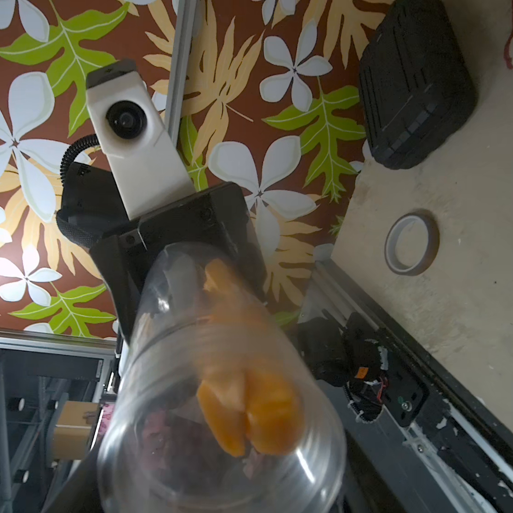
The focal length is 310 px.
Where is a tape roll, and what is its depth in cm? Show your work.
Location: (411, 219)
Opposite edges: (411, 212), (411, 275)
Apparent span = 275 - 212 = 63 px
Real span ≈ 9.3 cm
Distance = focal length * real span / apparent span = 310 * 9.3 / 63 = 45.8 cm
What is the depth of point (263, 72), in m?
0.606
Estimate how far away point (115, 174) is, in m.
0.188
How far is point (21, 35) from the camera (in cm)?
53.5
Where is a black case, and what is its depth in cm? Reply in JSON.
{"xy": [417, 92], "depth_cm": 42.7}
